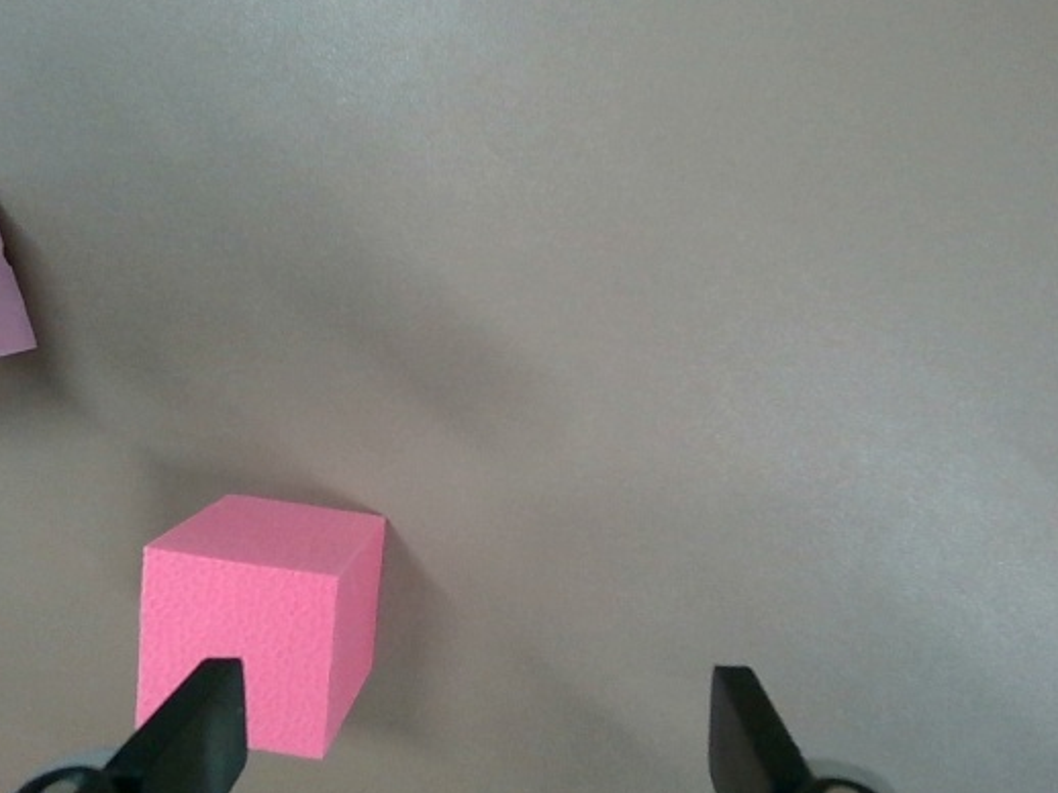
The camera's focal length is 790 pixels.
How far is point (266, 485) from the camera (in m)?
0.289
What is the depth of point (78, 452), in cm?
29.1
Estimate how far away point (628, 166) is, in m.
0.265
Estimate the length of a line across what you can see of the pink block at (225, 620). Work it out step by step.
Real size ≈ 7.9 cm
Edges: (140, 610), (375, 639)
Apparent size = √((375 - 140)² + (639 - 610)²) = 237 px
